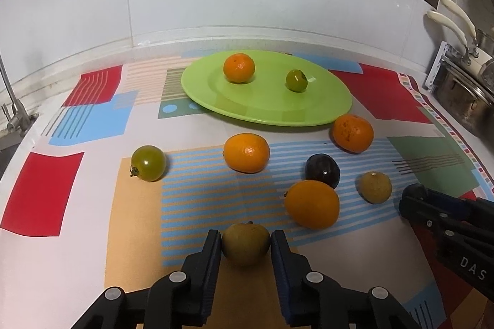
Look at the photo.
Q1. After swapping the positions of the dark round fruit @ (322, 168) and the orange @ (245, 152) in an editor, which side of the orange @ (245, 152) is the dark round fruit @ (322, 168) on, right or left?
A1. left

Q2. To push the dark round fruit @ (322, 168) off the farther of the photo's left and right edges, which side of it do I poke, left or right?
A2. right

